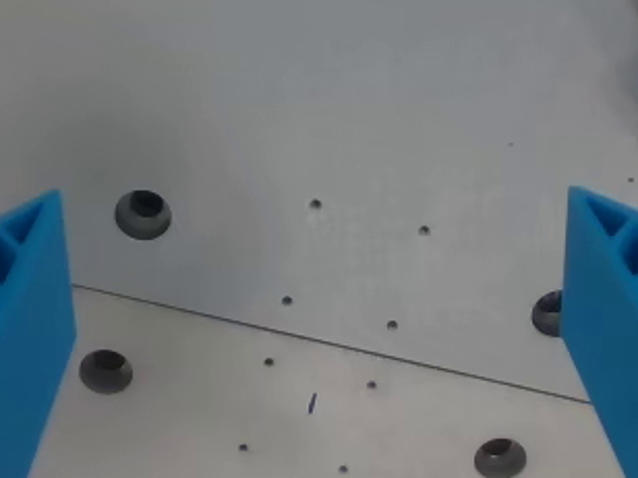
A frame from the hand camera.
Is it more than 900 millimetres from the camera to the spot at x=266, y=257?
Answer: No
Along the viewing direction, how far away is the spot at x=177, y=147, in mm? A rough figure will do. Don't use digits.
Answer: Three hundred eighty-seven millimetres
What is the depth value of the spot at x=280, y=257, in mm? A rough figure will do. Don't use digits.
Answer: Four hundred five millimetres
